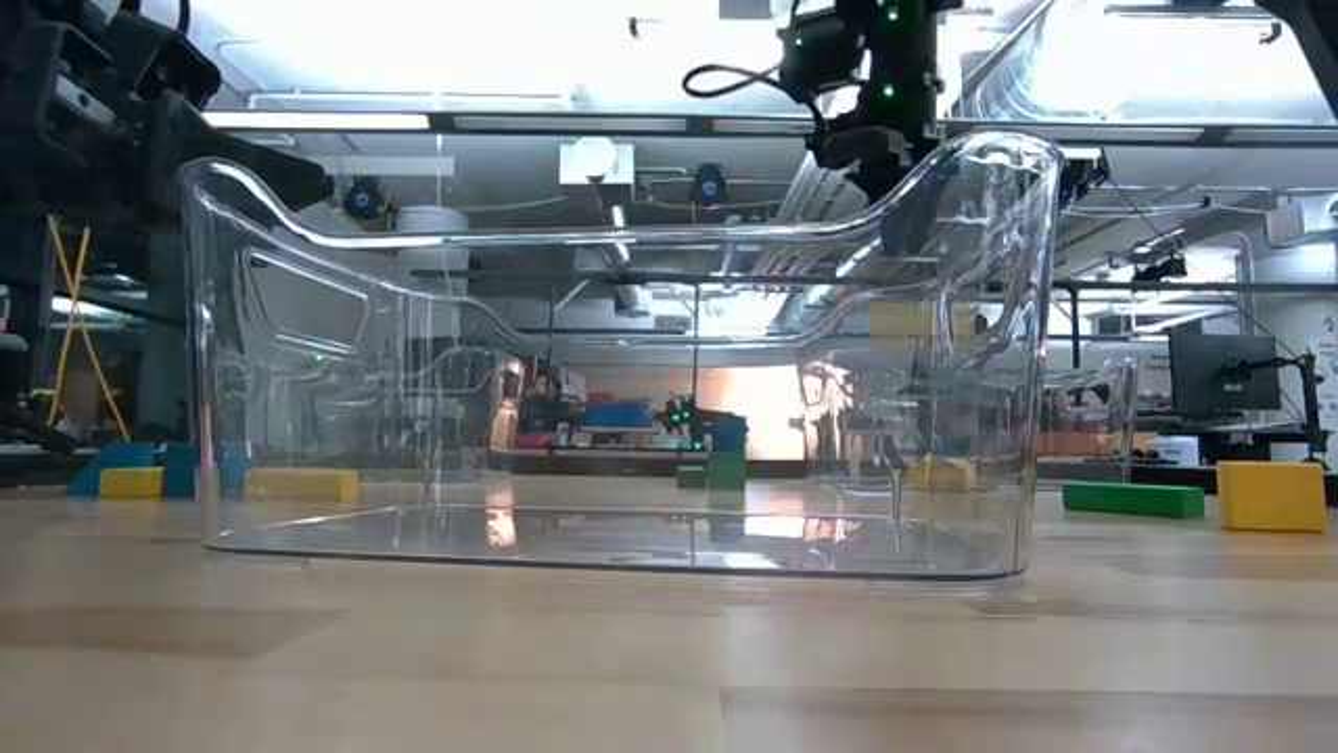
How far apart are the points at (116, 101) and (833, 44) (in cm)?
50.9
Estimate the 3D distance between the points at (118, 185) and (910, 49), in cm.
55.1
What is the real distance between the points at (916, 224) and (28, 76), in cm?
59.7
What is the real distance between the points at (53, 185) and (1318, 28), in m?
0.730
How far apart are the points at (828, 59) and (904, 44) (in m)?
0.065
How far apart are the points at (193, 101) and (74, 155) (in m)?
0.123
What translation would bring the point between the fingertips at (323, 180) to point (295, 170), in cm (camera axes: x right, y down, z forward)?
-0.9, -0.2, -1.1
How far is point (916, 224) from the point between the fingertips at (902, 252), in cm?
3.3
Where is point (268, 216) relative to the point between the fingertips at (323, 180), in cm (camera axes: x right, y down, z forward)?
-3.6, 1.8, 0.9
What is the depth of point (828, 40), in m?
0.589
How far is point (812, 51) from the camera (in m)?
0.599
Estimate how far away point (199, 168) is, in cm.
36.3
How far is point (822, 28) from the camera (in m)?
0.594
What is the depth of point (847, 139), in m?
0.531
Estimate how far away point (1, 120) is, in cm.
28.6
